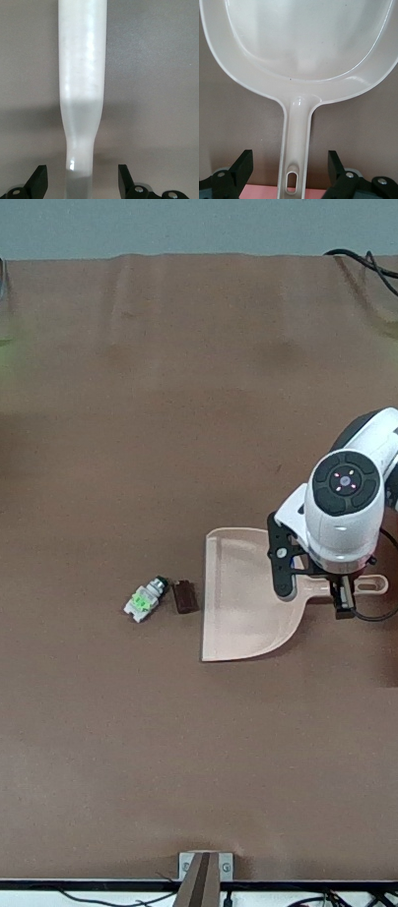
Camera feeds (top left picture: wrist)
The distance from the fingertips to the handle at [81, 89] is 0.08 m.
